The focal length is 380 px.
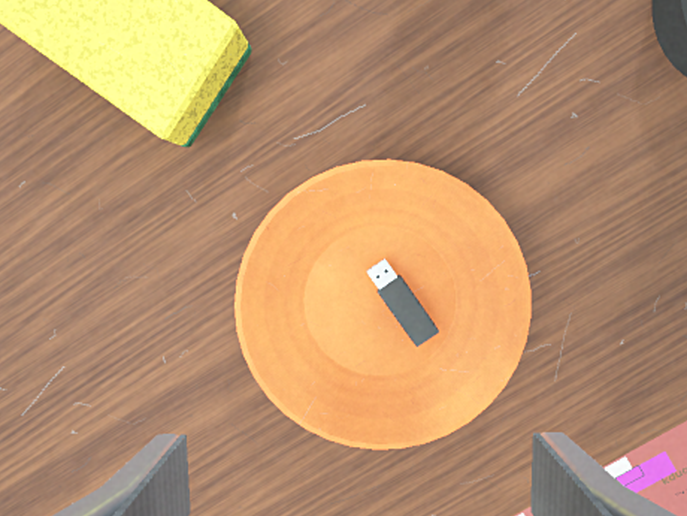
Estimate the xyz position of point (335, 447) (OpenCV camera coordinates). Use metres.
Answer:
(-0.005, 0.113, 0.224)

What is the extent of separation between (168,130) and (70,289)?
0.113 metres

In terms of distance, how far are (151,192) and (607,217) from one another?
0.821ft

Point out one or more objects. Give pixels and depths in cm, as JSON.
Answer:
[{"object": "plate", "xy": [347, 328], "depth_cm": 21.1}, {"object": "plug", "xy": [402, 304], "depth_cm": 20.0}, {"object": "sponge", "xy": [130, 41], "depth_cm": 17.3}]

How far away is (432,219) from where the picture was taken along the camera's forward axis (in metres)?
0.196

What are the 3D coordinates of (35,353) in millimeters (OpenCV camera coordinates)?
(-180, 56, 222)

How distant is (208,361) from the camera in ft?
0.720

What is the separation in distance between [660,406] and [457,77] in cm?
22.0

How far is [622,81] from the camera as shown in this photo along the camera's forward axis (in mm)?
195

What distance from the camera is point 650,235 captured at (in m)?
0.204

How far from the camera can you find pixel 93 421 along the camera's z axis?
0.226m

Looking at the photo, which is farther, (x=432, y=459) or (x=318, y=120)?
(x=432, y=459)

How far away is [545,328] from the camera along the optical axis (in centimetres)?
21.1

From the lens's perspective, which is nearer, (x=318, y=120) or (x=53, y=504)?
(x=318, y=120)

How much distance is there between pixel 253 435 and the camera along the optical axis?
8.82 inches

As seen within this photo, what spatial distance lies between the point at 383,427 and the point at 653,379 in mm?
159

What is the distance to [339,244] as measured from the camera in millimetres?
205
